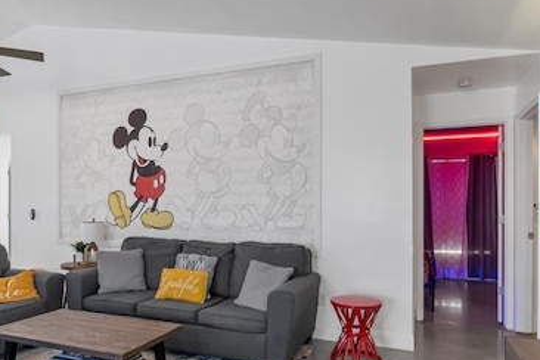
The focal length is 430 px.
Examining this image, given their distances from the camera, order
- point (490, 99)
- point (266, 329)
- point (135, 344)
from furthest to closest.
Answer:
point (490, 99) → point (266, 329) → point (135, 344)

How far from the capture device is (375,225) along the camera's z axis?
3.79 metres

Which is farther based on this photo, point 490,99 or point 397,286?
point 490,99

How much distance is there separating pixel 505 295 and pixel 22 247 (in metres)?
5.47

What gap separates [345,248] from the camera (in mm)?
3869

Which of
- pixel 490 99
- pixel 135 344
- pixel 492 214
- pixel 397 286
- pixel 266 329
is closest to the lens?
pixel 135 344

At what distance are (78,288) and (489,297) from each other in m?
4.98

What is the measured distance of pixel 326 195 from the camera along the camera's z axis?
12.9ft

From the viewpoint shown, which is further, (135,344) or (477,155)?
(477,155)

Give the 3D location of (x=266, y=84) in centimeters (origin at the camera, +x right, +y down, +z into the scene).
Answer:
(-5, -91, 419)

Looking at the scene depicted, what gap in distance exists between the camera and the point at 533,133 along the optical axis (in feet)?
13.9

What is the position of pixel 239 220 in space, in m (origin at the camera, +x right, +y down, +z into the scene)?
(-0.31, 0.41, 4.23)

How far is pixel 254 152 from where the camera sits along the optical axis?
420cm

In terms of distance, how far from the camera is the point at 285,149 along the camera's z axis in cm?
410

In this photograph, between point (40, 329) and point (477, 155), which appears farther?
point (477, 155)

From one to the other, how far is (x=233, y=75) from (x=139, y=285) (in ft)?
7.29

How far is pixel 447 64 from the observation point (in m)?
3.66

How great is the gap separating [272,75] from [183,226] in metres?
1.76

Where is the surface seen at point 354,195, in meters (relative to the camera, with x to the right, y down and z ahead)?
(0.74, 0.14, 3.86)

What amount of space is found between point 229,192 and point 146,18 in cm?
182

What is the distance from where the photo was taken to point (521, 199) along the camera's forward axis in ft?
13.9

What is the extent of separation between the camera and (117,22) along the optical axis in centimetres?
435

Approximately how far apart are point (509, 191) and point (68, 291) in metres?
4.29
